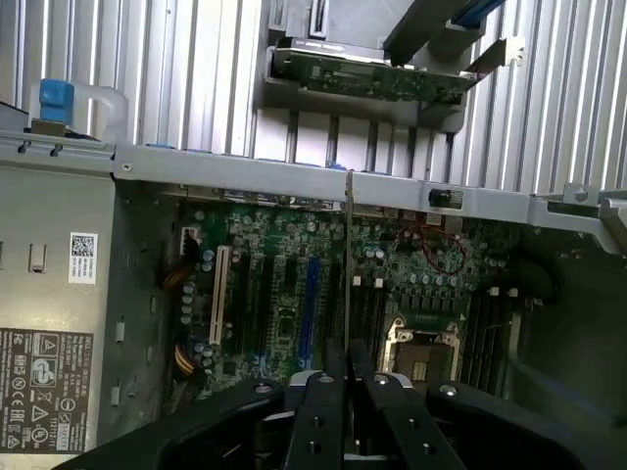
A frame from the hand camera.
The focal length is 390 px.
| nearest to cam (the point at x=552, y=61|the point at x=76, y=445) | The point at x=76, y=445. |
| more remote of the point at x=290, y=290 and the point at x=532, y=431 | The point at x=290, y=290. |
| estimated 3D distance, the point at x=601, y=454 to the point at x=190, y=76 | 37.5 centimetres. |
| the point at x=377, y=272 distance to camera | 36.3 centimetres. |
